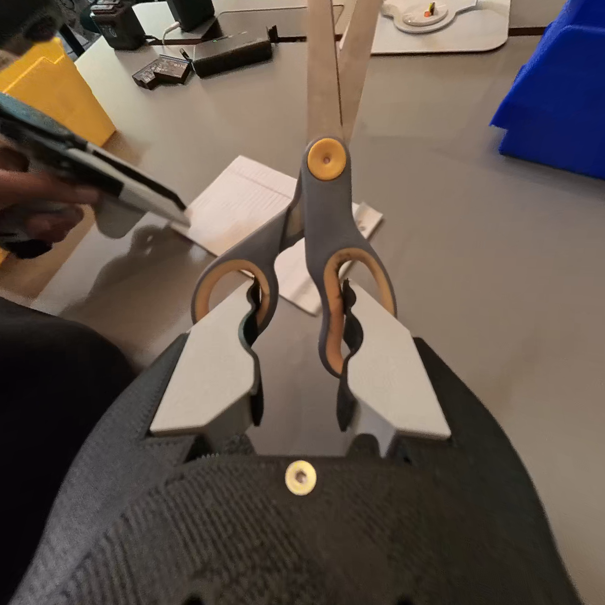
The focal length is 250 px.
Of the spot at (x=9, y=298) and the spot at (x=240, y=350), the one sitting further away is the spot at (x=9, y=298).
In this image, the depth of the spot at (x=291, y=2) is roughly 48 cm.
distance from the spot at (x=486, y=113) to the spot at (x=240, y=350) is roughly 40 cm
